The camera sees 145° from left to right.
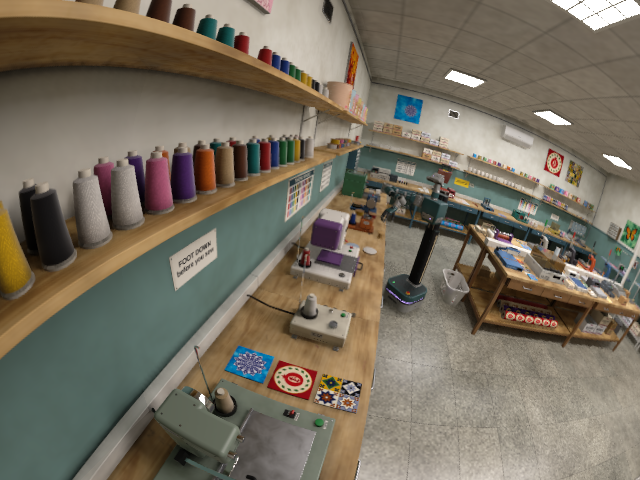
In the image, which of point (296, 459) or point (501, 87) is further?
point (501, 87)

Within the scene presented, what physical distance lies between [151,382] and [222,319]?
16.43 inches

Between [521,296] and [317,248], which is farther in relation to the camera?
[521,296]

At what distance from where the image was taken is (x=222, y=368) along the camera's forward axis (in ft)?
2.745

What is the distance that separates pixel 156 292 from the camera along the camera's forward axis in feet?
2.124

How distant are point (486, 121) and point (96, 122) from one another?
20.129 ft

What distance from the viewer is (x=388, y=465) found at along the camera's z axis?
3.619 feet

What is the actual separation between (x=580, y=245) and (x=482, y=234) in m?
4.558

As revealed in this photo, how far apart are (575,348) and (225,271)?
4.310 m

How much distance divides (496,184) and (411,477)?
5.778 meters

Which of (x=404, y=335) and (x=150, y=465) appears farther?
(x=404, y=335)

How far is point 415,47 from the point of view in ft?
7.898

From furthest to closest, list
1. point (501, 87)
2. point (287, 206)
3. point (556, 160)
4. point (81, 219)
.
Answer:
point (556, 160)
point (501, 87)
point (287, 206)
point (81, 219)

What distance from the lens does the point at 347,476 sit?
528mm

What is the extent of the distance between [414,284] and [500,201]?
4.115 m

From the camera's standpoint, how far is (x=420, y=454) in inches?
45.77

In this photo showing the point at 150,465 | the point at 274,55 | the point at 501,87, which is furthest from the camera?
the point at 501,87

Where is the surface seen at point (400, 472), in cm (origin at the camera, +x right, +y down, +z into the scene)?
(50.4, 145.7, 105.1)

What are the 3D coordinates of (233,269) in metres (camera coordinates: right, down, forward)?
(-0.407, 0.139, 1.137)

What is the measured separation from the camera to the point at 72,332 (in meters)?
0.349

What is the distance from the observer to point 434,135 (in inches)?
186.67

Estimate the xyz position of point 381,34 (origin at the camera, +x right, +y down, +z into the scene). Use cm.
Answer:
(73.7, -246.4, 226.9)

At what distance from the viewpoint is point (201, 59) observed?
372mm
